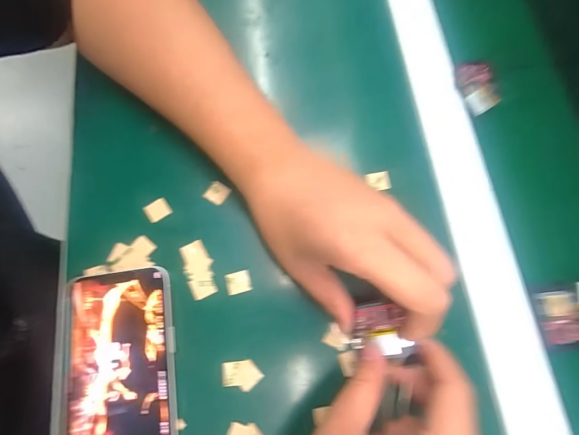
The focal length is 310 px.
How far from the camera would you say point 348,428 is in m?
0.162

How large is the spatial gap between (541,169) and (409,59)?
2.138 feet

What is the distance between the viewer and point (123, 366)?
207 mm

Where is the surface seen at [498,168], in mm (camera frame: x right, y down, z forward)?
(466, -109, 692)

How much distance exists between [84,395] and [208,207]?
0.149 m

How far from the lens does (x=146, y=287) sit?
220 millimetres

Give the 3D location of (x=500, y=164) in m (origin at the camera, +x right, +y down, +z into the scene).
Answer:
(0.468, -0.117, 0.689)

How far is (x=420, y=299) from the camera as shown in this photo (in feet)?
0.483

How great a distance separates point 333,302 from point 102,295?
6.37 inches

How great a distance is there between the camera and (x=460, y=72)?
0.276 metres

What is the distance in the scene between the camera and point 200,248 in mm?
236

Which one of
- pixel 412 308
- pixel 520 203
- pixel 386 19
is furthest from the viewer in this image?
pixel 520 203

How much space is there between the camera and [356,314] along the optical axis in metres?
0.210

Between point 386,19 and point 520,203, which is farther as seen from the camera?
point 520,203

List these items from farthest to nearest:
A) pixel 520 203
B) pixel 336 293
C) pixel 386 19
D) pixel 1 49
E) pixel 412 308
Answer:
pixel 520 203 → pixel 386 19 → pixel 1 49 → pixel 336 293 → pixel 412 308

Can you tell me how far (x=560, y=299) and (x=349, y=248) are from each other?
193 millimetres

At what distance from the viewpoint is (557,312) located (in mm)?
229

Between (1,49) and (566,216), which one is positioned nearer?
(1,49)

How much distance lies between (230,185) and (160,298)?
0.098 meters

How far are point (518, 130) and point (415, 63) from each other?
56.0 centimetres

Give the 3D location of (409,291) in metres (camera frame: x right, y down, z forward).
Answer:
(0.057, 0.036, 0.148)

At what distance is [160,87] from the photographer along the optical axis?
22.1 cm

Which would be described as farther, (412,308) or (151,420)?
(151,420)
